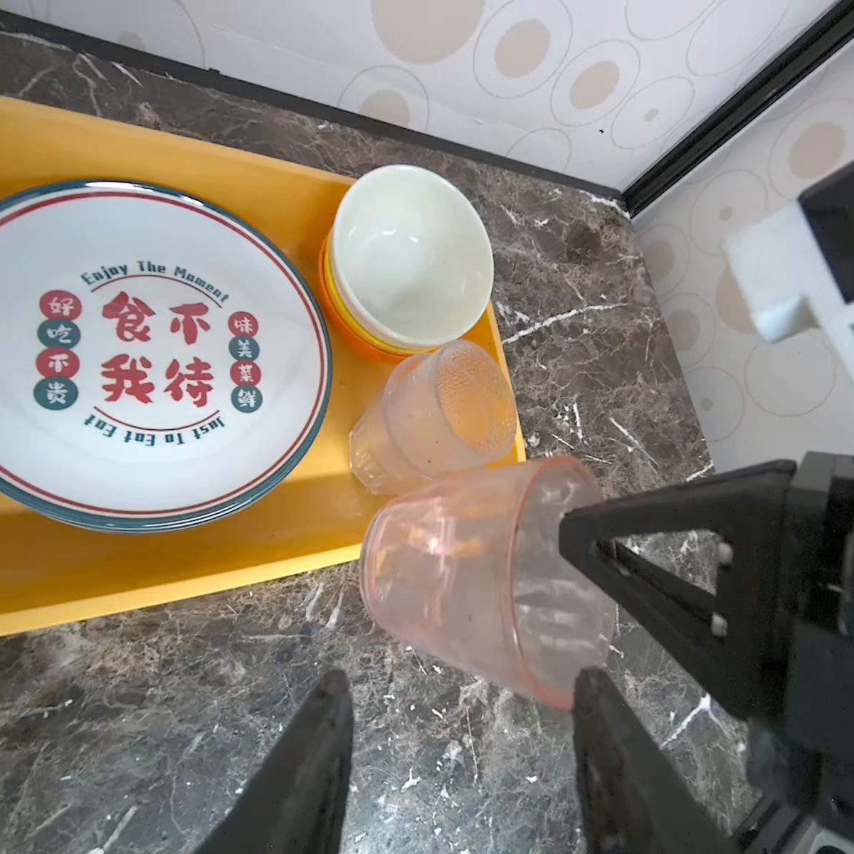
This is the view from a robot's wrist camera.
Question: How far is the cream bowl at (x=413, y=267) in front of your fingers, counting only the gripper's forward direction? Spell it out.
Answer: Thirteen inches

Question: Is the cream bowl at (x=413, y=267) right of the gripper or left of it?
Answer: Left

